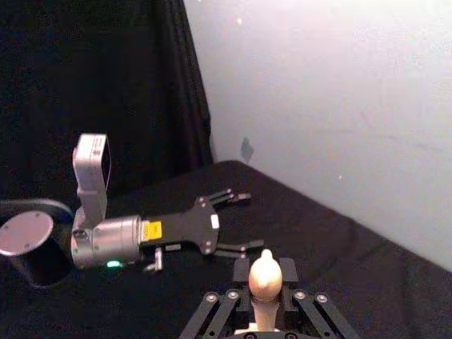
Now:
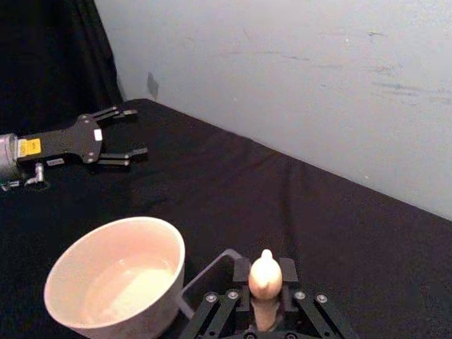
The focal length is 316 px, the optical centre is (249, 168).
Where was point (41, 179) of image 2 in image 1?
[160, 267]
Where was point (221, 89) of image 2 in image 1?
[324, 165]
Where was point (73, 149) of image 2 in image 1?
[191, 237]
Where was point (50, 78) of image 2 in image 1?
[152, 137]
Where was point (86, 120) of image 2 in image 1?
[203, 203]
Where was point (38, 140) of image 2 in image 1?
[159, 223]
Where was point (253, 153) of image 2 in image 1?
[359, 238]
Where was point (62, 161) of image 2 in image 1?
[179, 246]
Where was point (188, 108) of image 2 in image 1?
[283, 176]
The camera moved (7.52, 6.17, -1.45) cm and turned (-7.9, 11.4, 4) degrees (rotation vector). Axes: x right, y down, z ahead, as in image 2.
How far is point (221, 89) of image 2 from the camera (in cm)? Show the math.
In image 1: (324, 165)
Lens distortion: small
Corrected for the turn = (324, 165) rotated by (7.9, -11.4, -4) degrees = (258, 119)
Parallax in x = 258 − 221 = 37 px
Pixels from centre = 258 − 249 = 9 px
Depth = (focal length × move right − pixels from centre × move ahead) ÷ parallax = (316 × 7.52 − 9 × (-1.45)) ÷ 37 = (2376.32 − (-13.05)) ÷ 37 = 2389.37 ÷ 37 = 64.6 cm
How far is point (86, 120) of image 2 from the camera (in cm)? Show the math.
In image 1: (203, 203)
Lens distortion: small
Corrected for the turn = (203, 203) rotated by (7.9, -11.4, -4) degrees = (138, 165)
Parallax in x = 138 − 86 = 52 px
Pixels from centre = 138 − 249 = -111 px
Depth = (focal length × move right − pixels from centre × move ahead) ÷ parallax = (316 × 7.52 − (-111) × (-1.45)) ÷ 52 = (2376.32 − 160.95) ÷ 52 = 2215.37 ÷ 52 = 42.6 cm
